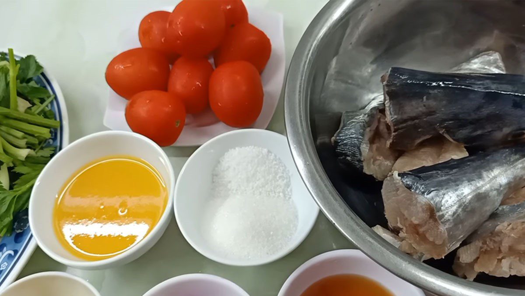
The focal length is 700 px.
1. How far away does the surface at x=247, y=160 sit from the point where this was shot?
45.7 cm
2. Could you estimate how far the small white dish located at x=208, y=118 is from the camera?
49.3 cm
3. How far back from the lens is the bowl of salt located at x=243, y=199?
44.9 cm
